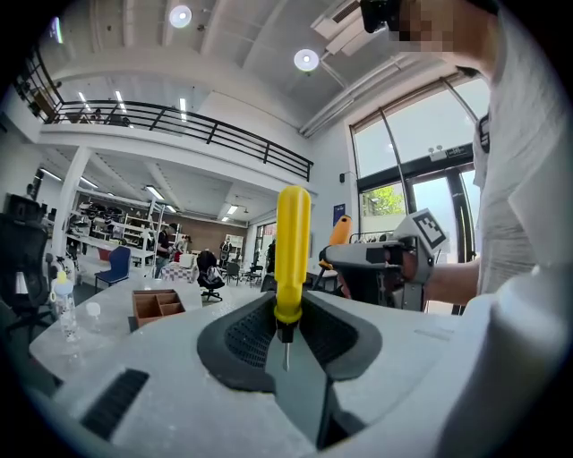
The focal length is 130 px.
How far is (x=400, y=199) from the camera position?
2044 mm

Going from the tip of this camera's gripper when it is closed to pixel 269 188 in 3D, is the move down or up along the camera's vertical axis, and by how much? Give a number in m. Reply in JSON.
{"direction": "up", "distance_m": 0.881}

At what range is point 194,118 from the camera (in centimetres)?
219.9

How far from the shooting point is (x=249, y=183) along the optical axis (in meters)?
2.652

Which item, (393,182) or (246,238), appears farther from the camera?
(246,238)

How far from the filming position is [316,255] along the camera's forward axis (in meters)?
3.172

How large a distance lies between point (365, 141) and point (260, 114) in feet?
9.837

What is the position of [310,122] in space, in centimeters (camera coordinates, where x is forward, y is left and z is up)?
(353.5, -71.8, 320.1)

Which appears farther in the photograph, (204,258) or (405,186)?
(204,258)

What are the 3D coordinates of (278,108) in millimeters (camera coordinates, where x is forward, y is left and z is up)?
(3379, 246, 3643)

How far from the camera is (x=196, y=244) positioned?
5800 millimetres

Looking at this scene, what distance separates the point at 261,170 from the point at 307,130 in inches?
102.84

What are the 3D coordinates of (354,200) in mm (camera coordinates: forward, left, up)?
(2655, -1439, 547)

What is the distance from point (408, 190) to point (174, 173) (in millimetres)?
5224

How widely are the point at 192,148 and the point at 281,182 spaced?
6.418 ft

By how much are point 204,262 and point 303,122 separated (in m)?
5.107

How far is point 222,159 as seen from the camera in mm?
2296

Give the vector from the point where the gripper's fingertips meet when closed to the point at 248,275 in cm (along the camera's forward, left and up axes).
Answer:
(495.4, 152.8, -187.1)

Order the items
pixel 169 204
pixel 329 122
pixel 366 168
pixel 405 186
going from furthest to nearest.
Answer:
pixel 169 204
pixel 329 122
pixel 366 168
pixel 405 186

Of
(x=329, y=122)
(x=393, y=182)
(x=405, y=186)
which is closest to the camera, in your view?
(x=405, y=186)

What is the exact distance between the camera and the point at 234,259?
556.9cm

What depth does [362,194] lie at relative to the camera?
2.751 metres

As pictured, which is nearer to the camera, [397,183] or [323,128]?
[397,183]

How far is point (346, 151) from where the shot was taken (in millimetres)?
2880

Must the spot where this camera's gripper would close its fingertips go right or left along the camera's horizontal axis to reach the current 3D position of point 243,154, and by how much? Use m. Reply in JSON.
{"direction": "left", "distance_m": 0.998}

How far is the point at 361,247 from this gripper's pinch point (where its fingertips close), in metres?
0.110

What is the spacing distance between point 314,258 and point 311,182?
7.121 feet
